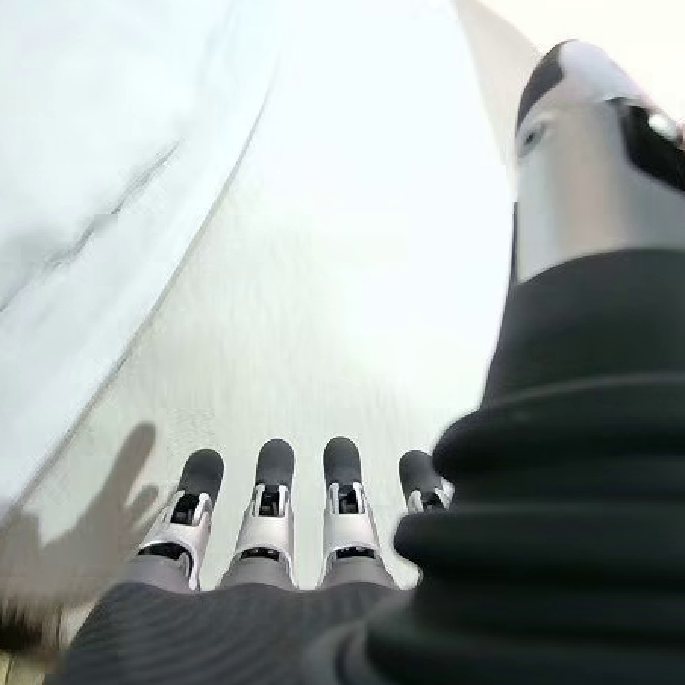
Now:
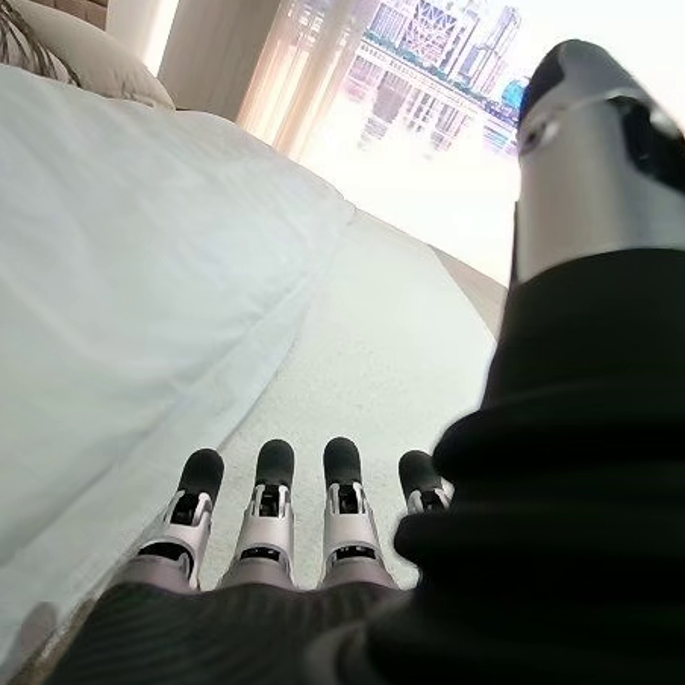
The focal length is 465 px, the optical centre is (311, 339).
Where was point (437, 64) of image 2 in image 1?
out of view
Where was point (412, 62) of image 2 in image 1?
out of view
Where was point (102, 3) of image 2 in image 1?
out of view
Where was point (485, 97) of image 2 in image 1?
out of view
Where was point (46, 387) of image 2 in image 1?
out of view
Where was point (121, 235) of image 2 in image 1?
out of view
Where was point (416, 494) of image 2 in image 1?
on the gripper
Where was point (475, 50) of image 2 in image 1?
out of view
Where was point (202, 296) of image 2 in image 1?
out of view
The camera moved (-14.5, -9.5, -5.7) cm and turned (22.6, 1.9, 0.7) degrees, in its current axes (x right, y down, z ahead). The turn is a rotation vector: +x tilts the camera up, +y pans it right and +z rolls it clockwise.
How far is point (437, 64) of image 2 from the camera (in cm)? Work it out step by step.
In image 1: out of view, so can't triangulate
Depth by eye: about 243.0 cm
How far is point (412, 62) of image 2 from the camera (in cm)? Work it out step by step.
In image 1: out of view, so can't triangulate
Depth by eye: about 246.5 cm
